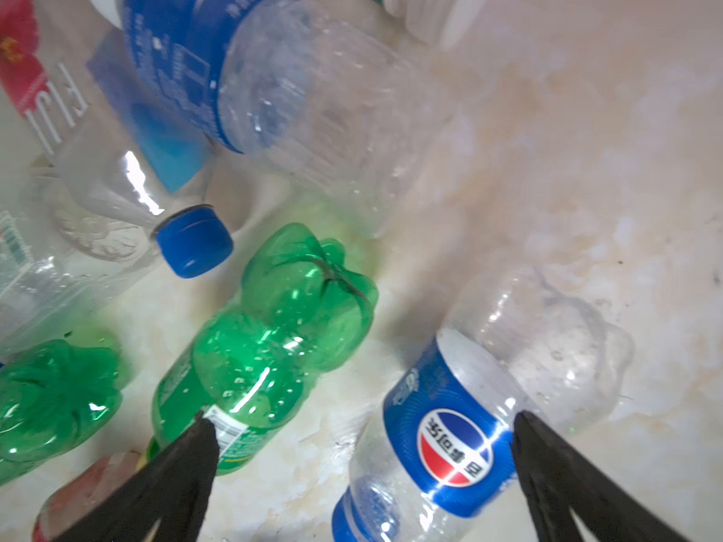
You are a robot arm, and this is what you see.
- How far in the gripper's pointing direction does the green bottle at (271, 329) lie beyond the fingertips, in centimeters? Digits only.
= 3
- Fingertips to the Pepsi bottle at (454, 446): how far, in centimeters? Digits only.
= 4
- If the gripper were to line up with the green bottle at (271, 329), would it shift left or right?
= left
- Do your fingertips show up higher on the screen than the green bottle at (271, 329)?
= no
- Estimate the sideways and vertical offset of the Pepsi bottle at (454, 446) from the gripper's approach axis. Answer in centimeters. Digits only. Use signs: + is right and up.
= [3, -2]
